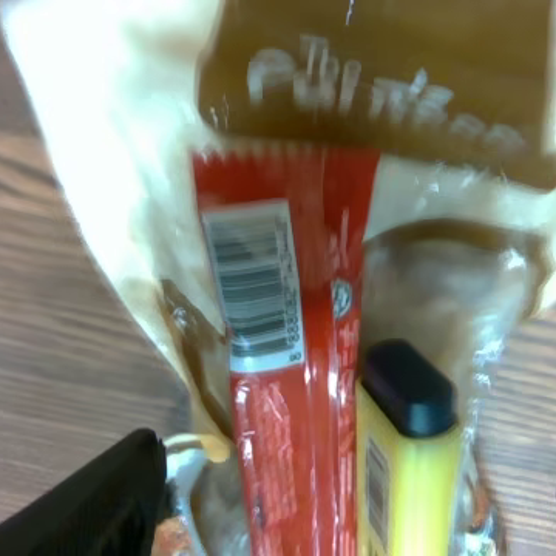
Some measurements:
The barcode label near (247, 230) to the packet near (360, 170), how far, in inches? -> That's roughly 1.0 in.
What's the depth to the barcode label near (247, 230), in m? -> Roughly 0.094 m.
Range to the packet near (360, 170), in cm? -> The depth is 9.7 cm.
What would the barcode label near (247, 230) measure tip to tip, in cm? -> I'd guess 3.4 cm.
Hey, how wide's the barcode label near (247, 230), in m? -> Approximately 0.015 m.
